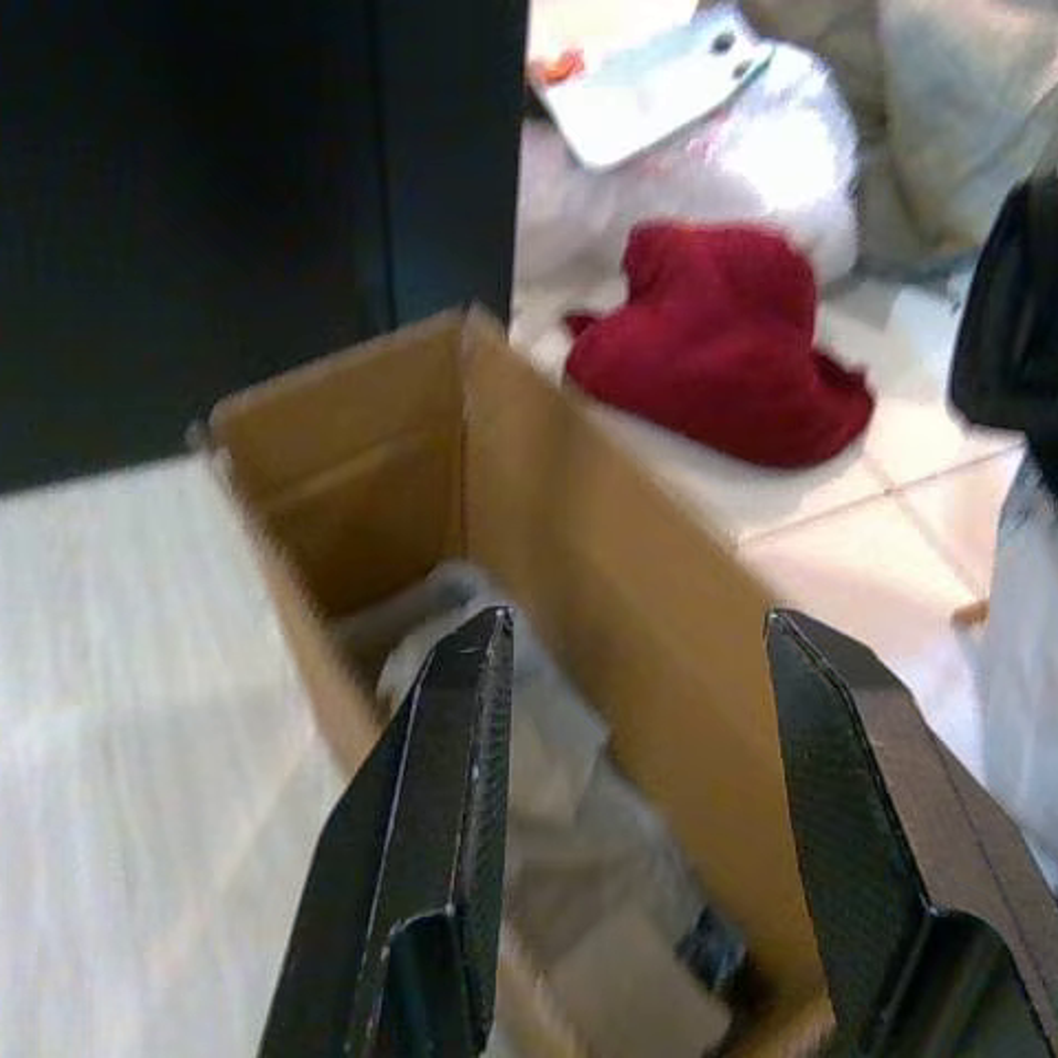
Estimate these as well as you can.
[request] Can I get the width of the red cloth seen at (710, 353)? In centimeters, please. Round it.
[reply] 32
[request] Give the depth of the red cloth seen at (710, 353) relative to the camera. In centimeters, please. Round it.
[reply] 99
